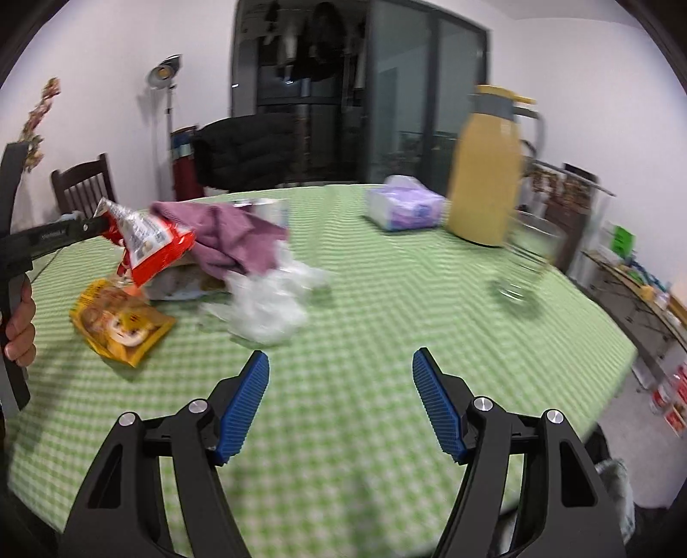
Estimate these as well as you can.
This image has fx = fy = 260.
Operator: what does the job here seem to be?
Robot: picking up or sorting snack packets
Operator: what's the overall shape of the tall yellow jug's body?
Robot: cylindrical
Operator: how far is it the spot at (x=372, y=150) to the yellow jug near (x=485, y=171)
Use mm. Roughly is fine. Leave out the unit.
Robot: 1859
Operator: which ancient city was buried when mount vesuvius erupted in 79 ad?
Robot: the roman city of pompeii was buried in ash by the eruption.
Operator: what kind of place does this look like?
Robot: a room in a home
